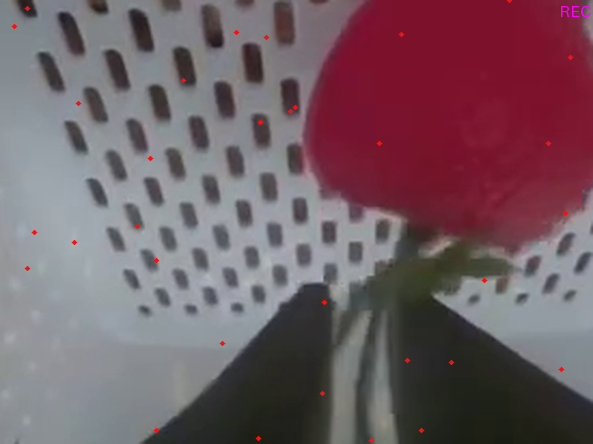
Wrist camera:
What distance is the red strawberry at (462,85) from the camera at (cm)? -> 10.5
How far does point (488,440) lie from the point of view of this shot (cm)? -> 6.6
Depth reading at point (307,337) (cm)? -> 8.5
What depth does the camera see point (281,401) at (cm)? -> 6.8
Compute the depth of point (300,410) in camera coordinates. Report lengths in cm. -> 6.7
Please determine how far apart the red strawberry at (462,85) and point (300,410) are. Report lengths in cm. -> 5.9
